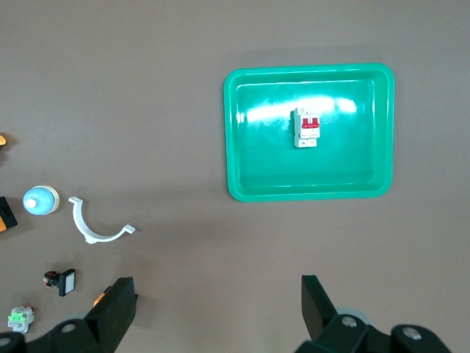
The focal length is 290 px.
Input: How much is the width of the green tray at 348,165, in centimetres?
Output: 33.0 centimetres
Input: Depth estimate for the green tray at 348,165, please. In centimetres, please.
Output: 59.4 centimetres
